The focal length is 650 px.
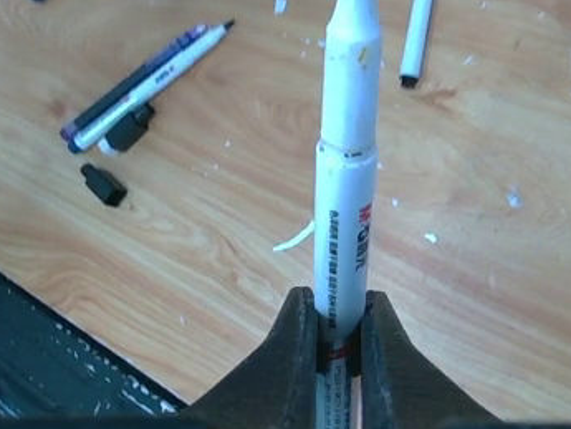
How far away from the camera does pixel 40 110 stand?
0.46 m

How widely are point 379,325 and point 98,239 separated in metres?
0.32

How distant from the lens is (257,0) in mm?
383

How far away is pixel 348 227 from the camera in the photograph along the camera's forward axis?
0.11m

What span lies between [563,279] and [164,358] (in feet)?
0.72

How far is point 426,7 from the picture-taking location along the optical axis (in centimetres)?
32.2

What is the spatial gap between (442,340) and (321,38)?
0.576ft

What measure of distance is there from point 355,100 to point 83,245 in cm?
35.1

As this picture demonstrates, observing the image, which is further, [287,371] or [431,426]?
[287,371]

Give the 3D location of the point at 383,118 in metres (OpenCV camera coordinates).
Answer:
(0.051, -0.049, 0.330)

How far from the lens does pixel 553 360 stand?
0.27 metres

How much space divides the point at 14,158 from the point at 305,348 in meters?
0.41

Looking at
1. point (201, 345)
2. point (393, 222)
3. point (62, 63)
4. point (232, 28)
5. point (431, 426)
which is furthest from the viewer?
point (62, 63)

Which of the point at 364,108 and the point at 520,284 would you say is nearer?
the point at 364,108

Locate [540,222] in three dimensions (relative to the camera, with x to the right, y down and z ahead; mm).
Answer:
(116, 4, 283)

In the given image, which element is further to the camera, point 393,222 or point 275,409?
point 393,222

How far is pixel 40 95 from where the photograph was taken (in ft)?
1.50

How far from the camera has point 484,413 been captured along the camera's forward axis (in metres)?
0.08

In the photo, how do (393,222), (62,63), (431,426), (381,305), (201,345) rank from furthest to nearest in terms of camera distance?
(62,63), (201,345), (393,222), (381,305), (431,426)

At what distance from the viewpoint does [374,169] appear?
0.10 m

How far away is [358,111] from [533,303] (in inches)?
8.55

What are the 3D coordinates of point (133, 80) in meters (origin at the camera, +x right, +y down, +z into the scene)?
(-0.093, -0.083, 0.408)

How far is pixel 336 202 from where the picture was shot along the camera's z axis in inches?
4.17
